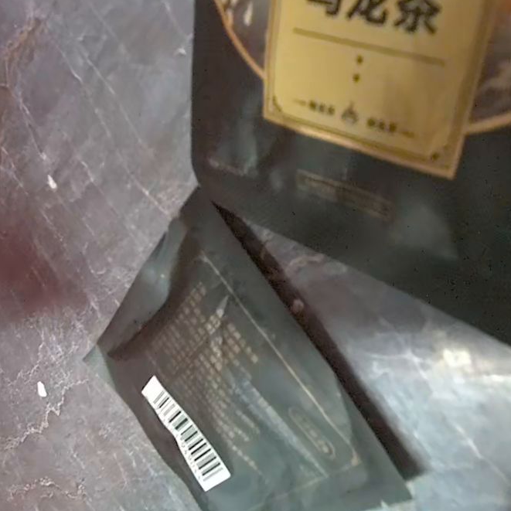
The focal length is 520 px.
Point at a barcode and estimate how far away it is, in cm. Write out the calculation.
Position in the image: (206, 465)
Opposite edges: (150, 378), (218, 484)
Apparent span = sqrt((218 - 150)**2 + (484 - 378)**2) = 126 px
Real span ~ 3.7 cm
Depth = focal length * real span / apparent span = 520 * 3.7 / 126 = 15.3 cm
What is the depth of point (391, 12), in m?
0.08
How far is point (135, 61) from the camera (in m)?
0.12
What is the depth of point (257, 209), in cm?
11.2
